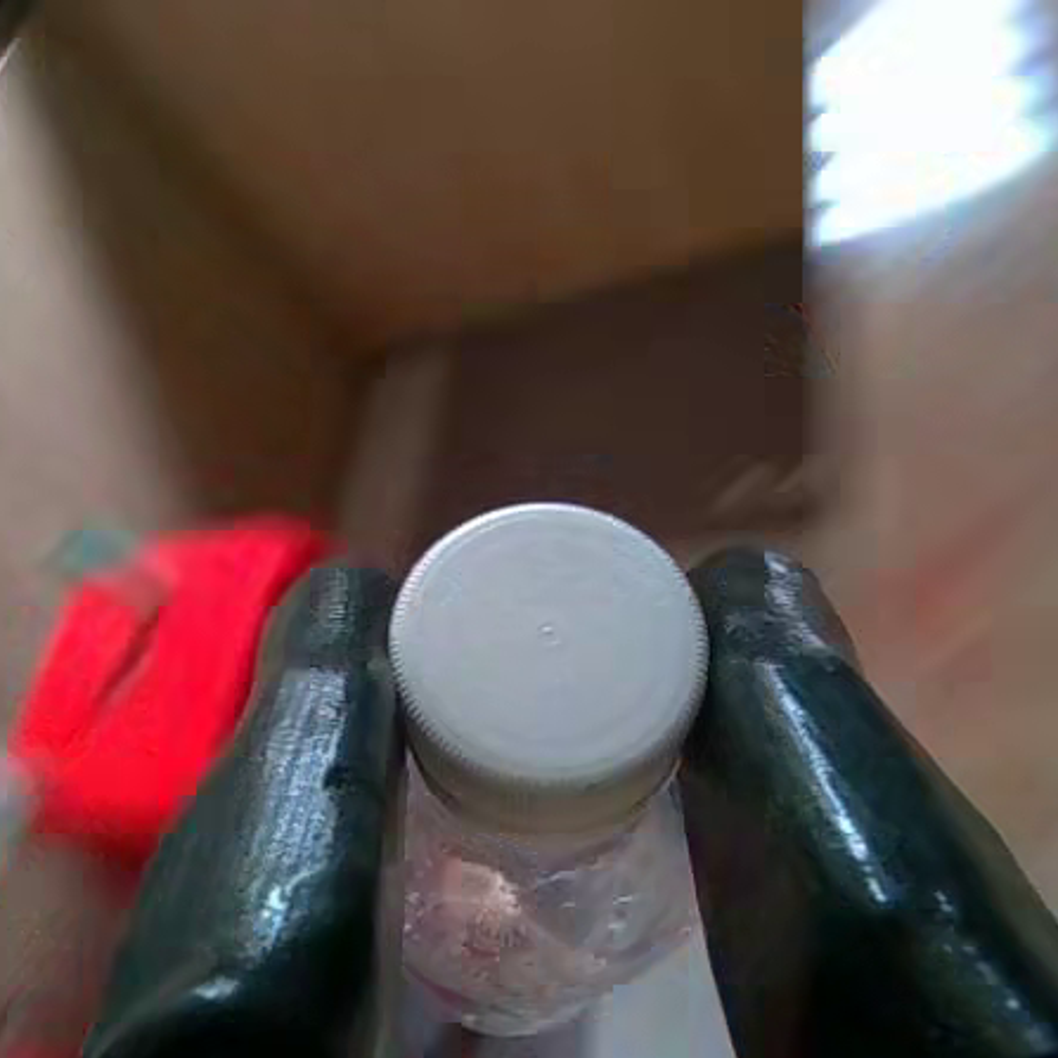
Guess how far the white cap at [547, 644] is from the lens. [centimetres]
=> 8 cm
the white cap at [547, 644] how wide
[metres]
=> 0.03 m
